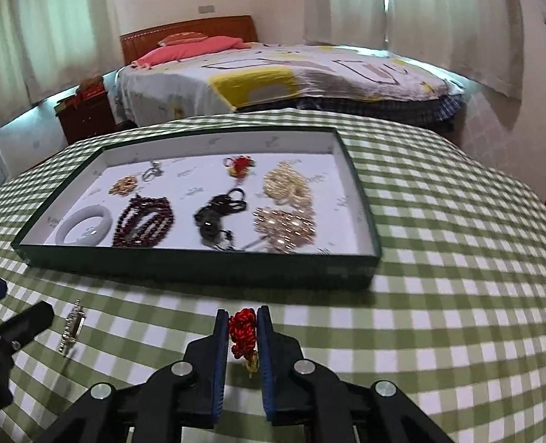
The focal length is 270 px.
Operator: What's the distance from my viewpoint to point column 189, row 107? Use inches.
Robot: 24.4 in
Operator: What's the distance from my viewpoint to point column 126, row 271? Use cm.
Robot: 17.2 cm
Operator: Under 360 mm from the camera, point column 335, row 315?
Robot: yes
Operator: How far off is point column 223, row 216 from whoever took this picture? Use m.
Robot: 0.231 m
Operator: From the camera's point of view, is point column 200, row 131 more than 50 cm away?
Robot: no
